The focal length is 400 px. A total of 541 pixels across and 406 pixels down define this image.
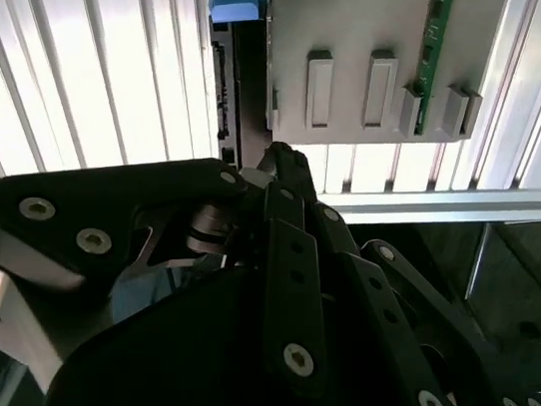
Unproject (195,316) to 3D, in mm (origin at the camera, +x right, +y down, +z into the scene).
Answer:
(-14, 21, 73)

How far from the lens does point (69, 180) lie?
0.084m

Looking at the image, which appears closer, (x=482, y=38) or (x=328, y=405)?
(x=328, y=405)

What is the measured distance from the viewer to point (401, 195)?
375 millimetres

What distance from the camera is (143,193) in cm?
9.2

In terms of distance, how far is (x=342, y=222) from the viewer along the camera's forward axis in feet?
0.423

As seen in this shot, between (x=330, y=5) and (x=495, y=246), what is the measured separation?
4.318 feet

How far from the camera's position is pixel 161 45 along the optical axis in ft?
0.959

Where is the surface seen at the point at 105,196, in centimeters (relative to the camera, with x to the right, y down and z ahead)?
(-3.6, -0.2, 8.6)

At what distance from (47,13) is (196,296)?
0.293m

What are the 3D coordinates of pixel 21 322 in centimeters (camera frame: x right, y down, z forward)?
(-4.7, 2.3, 7.2)

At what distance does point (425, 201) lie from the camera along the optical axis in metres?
0.380

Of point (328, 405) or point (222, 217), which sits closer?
point (328, 405)

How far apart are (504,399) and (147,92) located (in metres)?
0.302

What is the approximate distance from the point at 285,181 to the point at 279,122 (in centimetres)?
19.3

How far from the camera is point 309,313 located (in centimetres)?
7.6

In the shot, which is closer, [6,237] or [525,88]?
[6,237]

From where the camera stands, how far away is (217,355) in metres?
0.068

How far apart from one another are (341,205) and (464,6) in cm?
18.9

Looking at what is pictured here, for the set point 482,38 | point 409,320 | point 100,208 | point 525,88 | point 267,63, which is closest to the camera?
point 100,208

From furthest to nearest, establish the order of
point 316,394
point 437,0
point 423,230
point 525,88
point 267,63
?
point 423,230 → point 525,88 → point 437,0 → point 267,63 → point 316,394

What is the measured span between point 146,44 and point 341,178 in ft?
0.654

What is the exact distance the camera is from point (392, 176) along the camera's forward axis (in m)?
0.366
